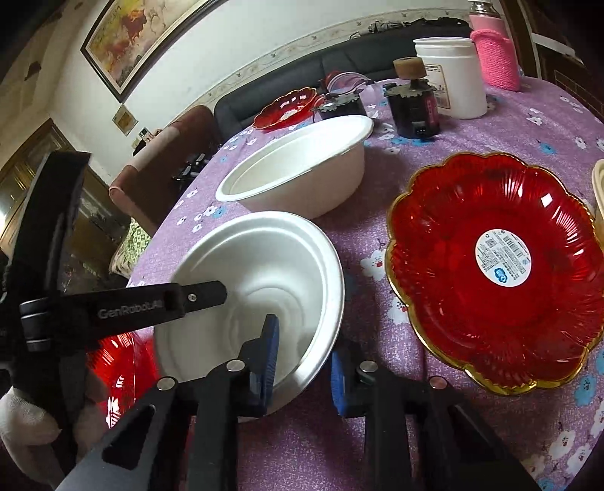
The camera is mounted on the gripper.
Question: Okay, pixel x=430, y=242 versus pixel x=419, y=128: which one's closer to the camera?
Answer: Pixel x=430, y=242

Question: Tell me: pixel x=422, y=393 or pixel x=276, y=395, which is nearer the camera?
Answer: Pixel x=422, y=393

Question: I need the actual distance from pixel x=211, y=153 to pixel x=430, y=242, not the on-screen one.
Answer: 156.8 centimeters

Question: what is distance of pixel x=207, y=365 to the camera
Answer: 13.9 centimeters

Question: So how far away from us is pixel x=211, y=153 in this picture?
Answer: 136.0 centimeters

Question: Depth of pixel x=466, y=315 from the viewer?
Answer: 10.1 centimeters

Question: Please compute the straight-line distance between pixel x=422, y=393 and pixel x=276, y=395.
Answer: 5.7 centimeters

